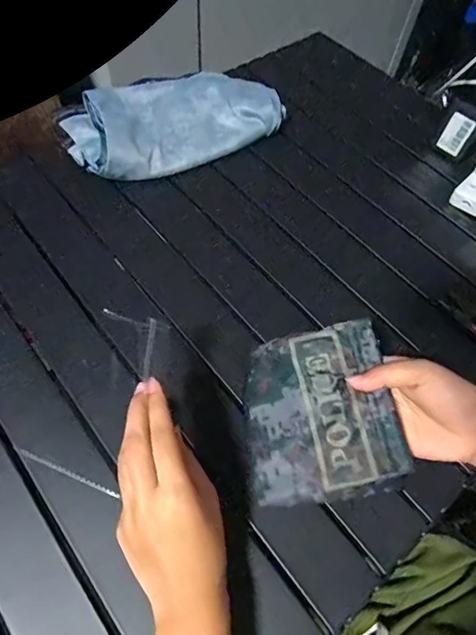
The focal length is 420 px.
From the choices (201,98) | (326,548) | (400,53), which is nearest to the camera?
(326,548)

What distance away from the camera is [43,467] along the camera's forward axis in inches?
13.72

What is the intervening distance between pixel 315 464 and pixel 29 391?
25.8 centimetres

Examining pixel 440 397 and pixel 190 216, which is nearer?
pixel 440 397

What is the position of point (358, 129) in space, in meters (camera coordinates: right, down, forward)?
(0.167, -0.259, 0.579)

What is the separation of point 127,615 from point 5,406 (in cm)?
19.8

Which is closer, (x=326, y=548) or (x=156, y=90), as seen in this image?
(x=326, y=548)

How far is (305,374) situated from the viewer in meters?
0.34

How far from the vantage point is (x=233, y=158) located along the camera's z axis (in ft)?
1.80

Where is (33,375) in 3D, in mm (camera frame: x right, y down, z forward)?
(-189, 53, 387)

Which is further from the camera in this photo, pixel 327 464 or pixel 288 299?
pixel 288 299

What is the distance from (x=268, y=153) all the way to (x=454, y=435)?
0.41m

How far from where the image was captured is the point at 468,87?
49.3 cm

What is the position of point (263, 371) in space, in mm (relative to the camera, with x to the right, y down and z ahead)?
(22, 45, 353)

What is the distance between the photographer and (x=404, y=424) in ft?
1.08

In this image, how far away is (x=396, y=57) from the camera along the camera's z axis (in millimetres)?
1122

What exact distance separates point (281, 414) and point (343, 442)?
5.2 cm

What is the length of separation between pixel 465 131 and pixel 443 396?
0.39 m

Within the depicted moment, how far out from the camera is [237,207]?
506 millimetres

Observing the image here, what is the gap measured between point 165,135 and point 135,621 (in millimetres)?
496

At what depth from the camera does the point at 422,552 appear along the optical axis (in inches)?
16.29

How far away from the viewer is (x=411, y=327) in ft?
1.59

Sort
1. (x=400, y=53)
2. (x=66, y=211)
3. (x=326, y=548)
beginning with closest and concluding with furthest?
(x=326, y=548) < (x=66, y=211) < (x=400, y=53)
